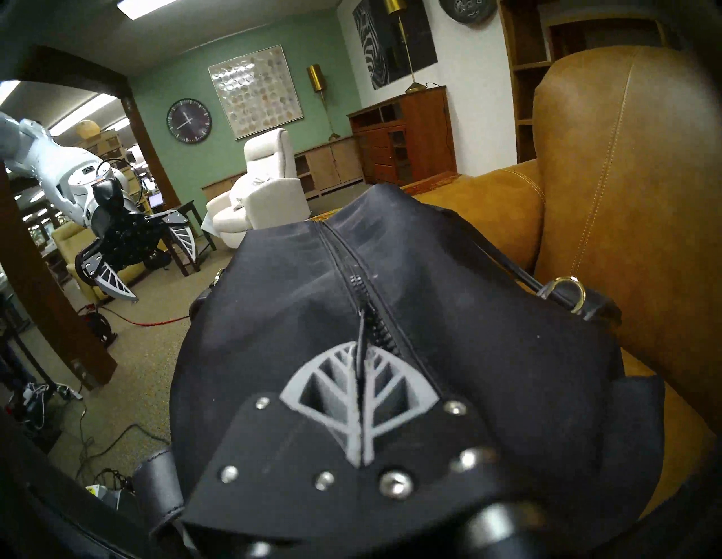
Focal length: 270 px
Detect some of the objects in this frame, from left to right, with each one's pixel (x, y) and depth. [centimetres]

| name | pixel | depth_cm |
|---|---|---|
| round wall clock | [188, 120] | 348.1 |
| wooden cabinet | [211, 191] | 346.8 |
| framed wall poster | [256, 91] | 357.0 |
| white recliner chair | [270, 193] | 240.7 |
| gold table lamp | [319, 84] | 358.8 |
| wooden cabinet | [323, 168] | 381.0 |
| black zebra picture | [383, 47] | 278.3 |
| gold table lamp | [392, 7] | 190.2 |
| wooden cabinet | [406, 139] | 238.8 |

